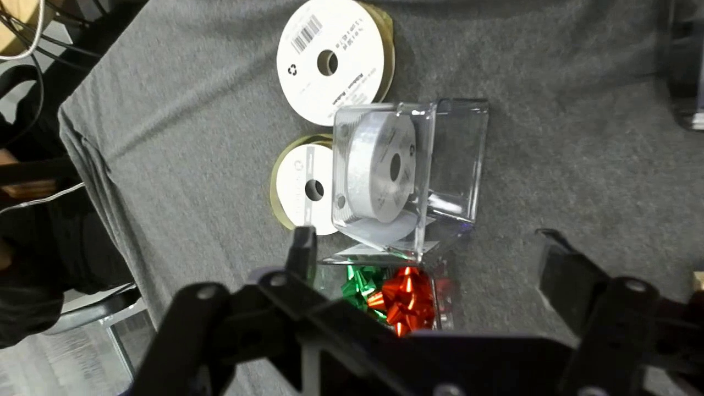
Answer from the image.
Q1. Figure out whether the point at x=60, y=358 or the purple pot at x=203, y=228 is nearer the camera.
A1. not in this picture

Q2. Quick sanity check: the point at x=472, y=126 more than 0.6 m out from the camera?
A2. no

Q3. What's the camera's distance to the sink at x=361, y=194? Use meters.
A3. sink not found

